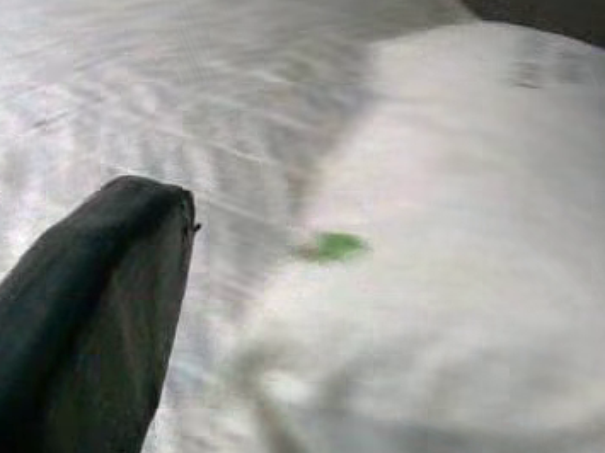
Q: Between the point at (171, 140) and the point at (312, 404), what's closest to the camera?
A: The point at (312, 404).
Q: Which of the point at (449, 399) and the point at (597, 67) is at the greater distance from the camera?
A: The point at (597, 67).
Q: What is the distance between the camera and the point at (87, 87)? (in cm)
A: Approximately 96.3 cm.
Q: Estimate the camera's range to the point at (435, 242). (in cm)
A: Approximately 46.8 cm.
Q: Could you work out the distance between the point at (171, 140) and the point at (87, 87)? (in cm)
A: Approximately 19.3 cm.
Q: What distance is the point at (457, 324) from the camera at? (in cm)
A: Approximately 43.2 cm.
